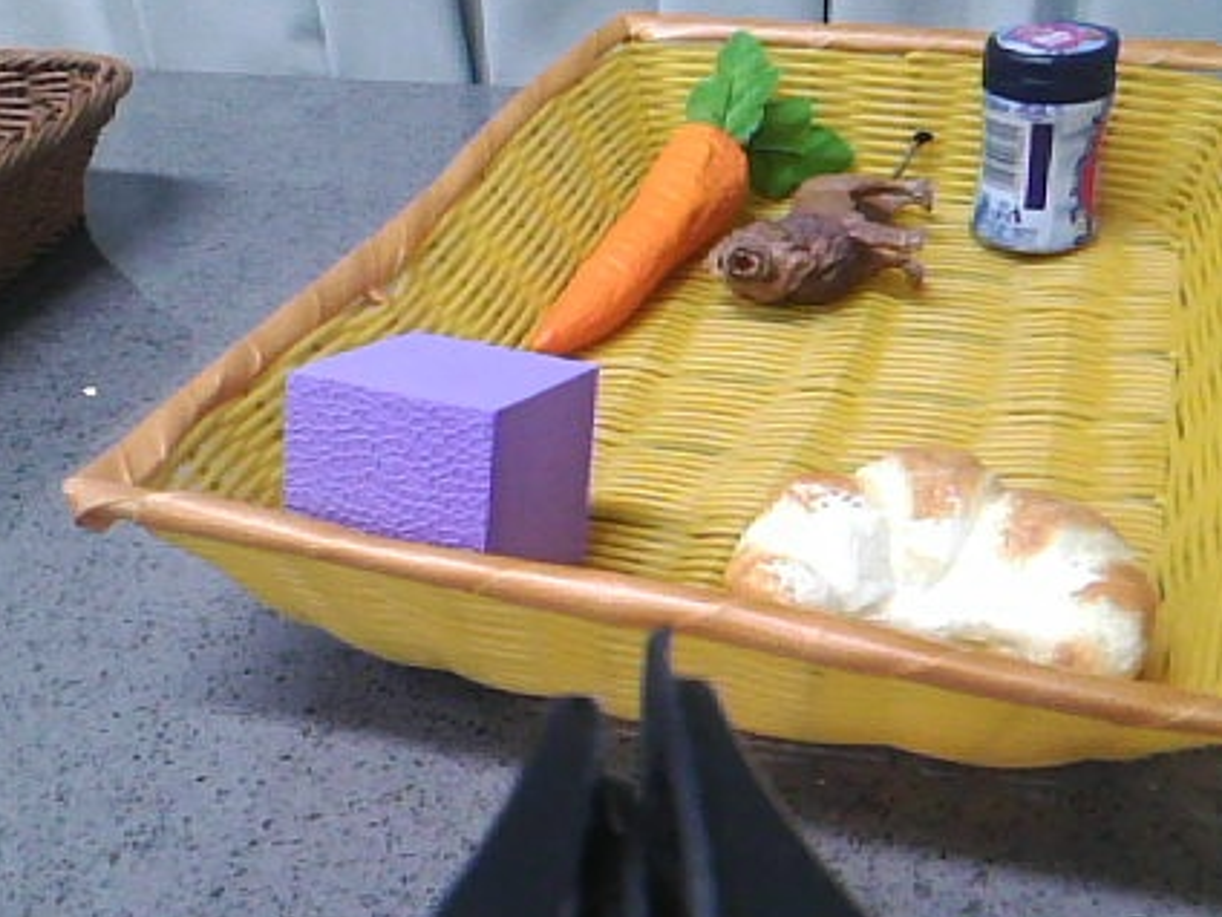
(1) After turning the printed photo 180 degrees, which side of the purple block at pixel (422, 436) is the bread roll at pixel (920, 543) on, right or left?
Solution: Left.
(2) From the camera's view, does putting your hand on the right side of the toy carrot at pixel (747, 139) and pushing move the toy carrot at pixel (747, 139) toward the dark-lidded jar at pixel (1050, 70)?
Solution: No.
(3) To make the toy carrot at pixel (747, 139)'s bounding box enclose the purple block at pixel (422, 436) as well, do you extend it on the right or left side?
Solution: Left.
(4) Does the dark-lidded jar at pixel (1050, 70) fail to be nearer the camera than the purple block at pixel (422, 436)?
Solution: Yes.
